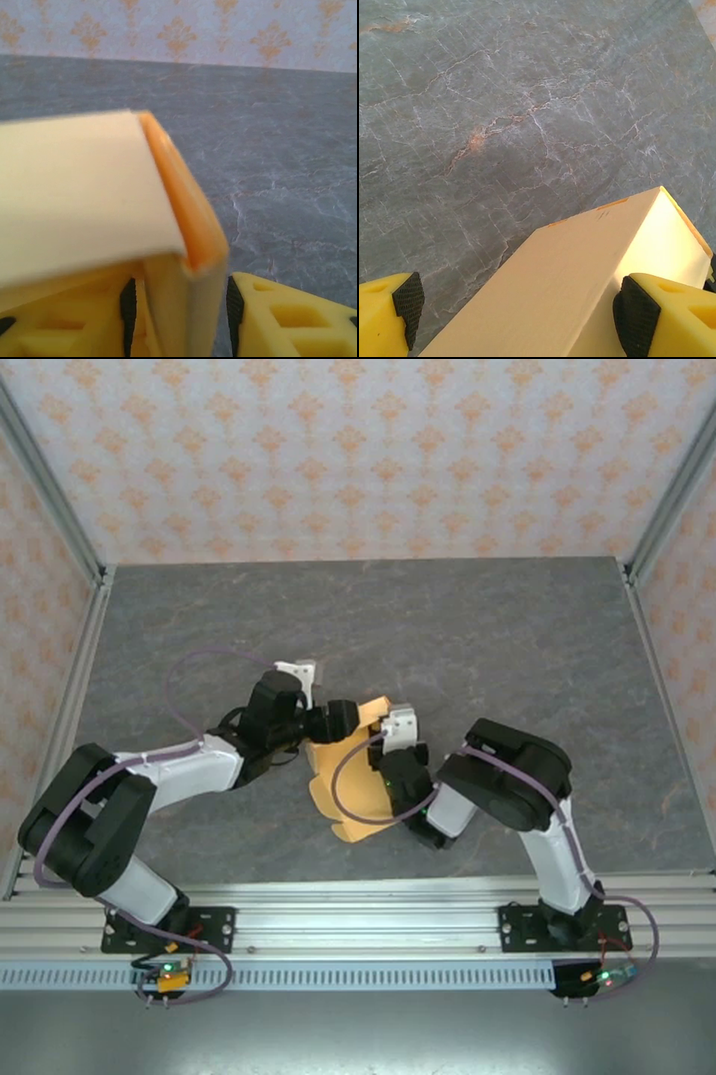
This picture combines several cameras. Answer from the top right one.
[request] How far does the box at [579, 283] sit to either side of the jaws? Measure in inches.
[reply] For the box at [579, 283]: 0.8in right.
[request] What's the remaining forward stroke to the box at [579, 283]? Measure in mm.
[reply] Approx. 5mm.
